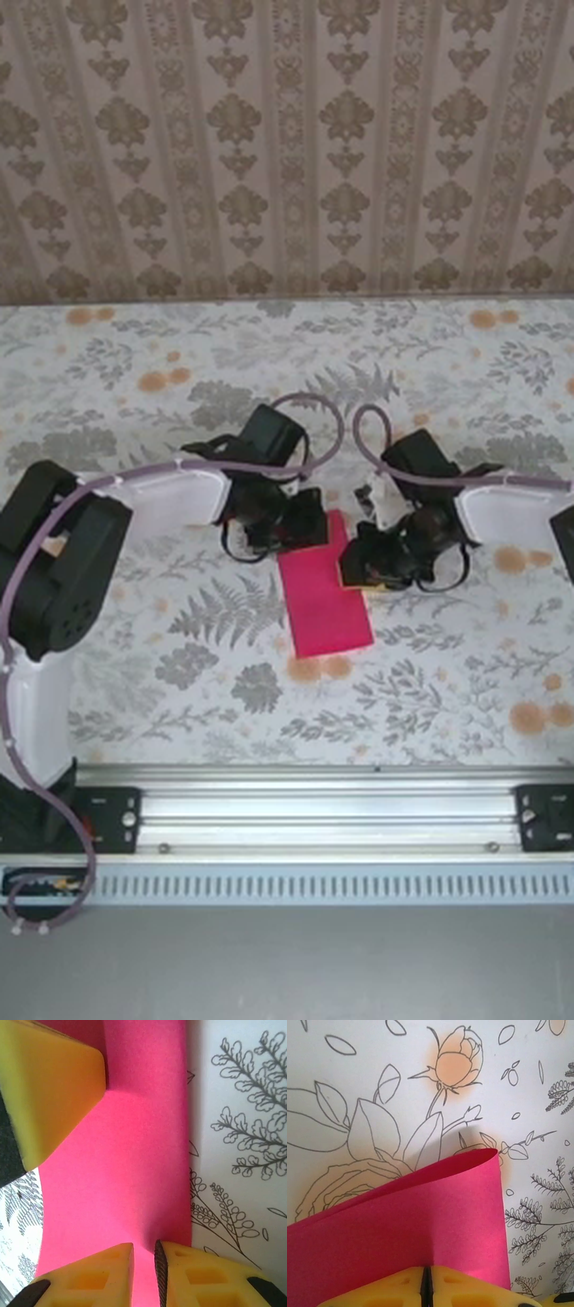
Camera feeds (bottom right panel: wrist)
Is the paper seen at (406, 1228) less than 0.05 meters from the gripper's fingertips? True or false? true
